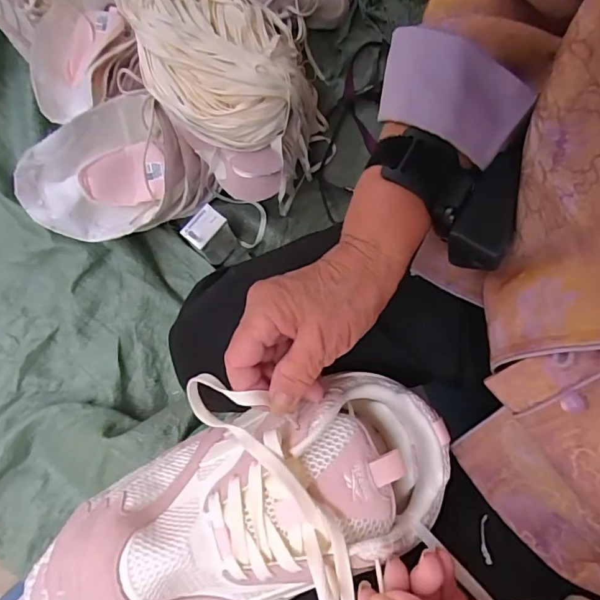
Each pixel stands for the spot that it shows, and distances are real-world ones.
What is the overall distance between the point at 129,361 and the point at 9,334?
190 mm

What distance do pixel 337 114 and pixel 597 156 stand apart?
0.649 metres

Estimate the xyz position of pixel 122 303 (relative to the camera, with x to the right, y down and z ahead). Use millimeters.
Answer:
(-280, 5, 749)

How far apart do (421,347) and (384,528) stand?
0.130 metres

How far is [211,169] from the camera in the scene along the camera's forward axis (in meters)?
0.678

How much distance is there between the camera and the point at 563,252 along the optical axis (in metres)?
0.243

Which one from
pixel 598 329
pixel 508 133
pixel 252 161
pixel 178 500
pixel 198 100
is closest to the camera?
pixel 598 329

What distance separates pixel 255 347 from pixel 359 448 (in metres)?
0.096

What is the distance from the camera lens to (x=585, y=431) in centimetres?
21.2

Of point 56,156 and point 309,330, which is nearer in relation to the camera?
point 309,330

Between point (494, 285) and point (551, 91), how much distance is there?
0.110 m

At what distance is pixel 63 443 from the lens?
2.218 feet

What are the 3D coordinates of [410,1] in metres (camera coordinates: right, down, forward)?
(0.199, -0.539, 0.813)

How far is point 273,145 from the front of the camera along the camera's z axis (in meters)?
0.602

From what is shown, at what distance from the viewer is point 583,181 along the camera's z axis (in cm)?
21.9

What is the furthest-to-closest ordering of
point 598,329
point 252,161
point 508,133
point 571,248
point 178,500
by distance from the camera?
point 252,161 > point 178,500 > point 508,133 > point 571,248 > point 598,329

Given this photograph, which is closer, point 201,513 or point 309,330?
point 309,330

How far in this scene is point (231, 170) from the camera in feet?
2.121

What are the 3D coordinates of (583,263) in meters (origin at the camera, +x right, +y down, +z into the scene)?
(0.139, -0.018, 0.226)

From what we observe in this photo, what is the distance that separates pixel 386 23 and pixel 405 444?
76.7cm

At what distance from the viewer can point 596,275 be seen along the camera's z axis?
217 mm

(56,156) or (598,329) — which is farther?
(56,156)

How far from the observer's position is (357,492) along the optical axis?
288mm
